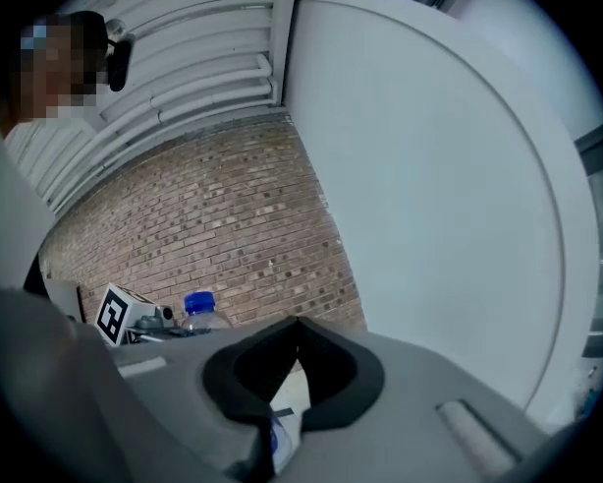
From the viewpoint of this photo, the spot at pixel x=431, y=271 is 478 millimetres away.
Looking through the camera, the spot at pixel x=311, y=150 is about 1109 millimetres away.
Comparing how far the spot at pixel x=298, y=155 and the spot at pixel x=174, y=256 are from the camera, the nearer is the spot at pixel x=174, y=256.
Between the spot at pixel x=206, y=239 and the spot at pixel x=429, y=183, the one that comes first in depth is the spot at pixel x=429, y=183.
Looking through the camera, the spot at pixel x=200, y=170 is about 991 millimetres away.
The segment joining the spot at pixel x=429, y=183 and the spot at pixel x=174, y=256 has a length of 1428 millimetres.
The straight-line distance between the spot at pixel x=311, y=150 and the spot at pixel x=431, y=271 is 1158 millimetres.
